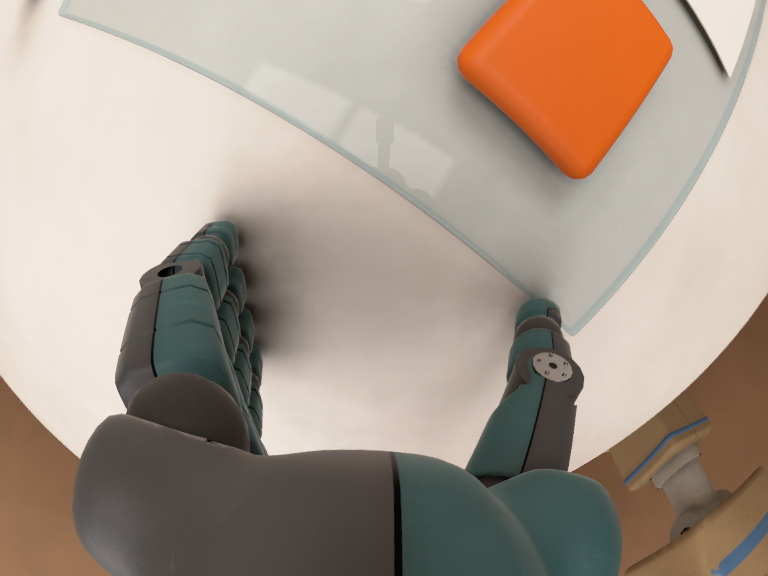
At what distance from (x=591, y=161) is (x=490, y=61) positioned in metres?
0.068

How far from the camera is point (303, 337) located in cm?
20.0

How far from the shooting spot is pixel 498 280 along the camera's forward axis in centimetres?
17.9

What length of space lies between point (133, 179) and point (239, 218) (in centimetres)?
8.9

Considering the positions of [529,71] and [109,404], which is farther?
[109,404]

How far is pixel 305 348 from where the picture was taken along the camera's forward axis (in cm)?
20.5

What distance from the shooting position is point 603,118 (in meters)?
0.104

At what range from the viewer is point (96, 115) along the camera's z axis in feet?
0.387

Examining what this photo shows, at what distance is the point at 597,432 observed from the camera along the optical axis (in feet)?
0.902

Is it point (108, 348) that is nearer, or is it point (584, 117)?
point (584, 117)

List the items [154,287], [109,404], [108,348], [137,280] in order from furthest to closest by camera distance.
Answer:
1. [109,404]
2. [108,348]
3. [137,280]
4. [154,287]

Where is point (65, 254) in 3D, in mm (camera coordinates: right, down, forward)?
(-293, -31, 166)

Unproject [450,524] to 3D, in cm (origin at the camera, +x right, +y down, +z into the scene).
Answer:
(0.6, 2.3, 2.3)

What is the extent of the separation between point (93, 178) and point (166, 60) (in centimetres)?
10.5

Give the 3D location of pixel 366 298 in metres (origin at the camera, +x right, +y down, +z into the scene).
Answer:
(-0.011, 0.006, 0.185)

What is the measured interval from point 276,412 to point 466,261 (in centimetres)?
20.2

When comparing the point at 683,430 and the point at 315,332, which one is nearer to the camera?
the point at 315,332

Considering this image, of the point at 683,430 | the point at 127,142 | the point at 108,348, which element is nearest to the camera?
the point at 127,142

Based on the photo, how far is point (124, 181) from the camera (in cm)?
14.4

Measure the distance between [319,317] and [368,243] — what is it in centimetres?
6.0

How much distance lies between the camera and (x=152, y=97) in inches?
4.73

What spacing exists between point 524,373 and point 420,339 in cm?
9.9

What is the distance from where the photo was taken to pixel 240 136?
0.138 metres
